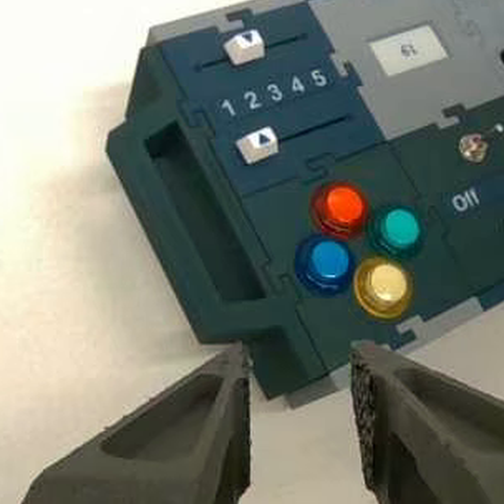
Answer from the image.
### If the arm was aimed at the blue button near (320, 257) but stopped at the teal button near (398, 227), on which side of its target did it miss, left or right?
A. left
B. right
B

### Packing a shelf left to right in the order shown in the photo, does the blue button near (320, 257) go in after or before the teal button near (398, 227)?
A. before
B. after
A

